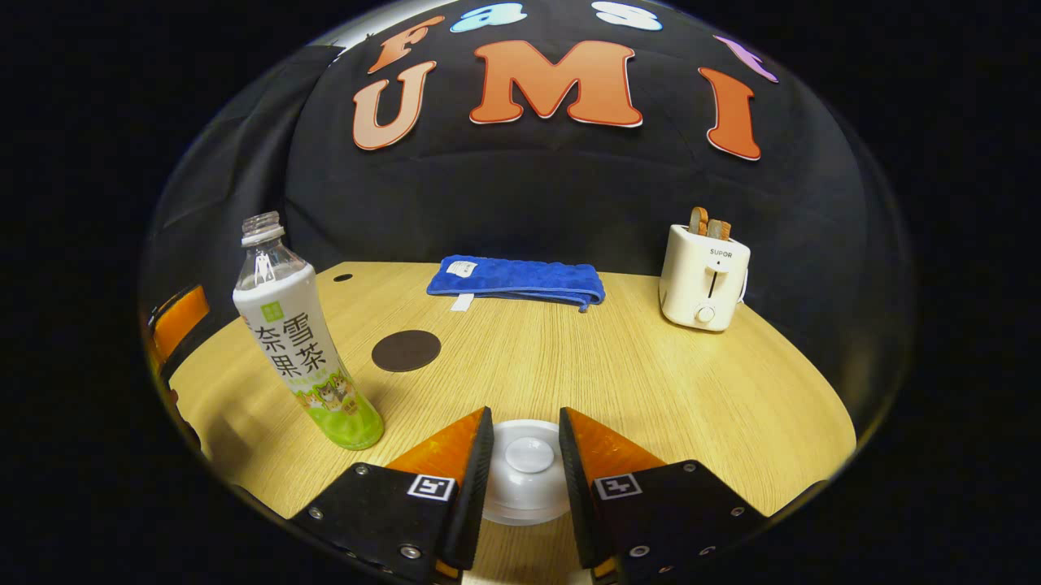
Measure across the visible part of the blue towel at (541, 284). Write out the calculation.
Real span ≈ 34.8 cm
Edge pixels: (434, 277), (602, 289)
Apparent span = √((602 − 434)² + (289 − 277)²) = 168 px
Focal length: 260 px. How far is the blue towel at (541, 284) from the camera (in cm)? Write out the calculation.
Depth = focal length × real span ÷ apparent span = 260 × 34.8 ÷ 168 = 53.9 cm
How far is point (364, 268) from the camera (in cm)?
65.9
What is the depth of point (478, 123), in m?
0.459
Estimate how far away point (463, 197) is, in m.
0.576
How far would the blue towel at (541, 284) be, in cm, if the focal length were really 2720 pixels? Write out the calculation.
Depth = focal length × real span ÷ apparent span = 2720 × 34.8 ÷ 168 = 563.4 cm
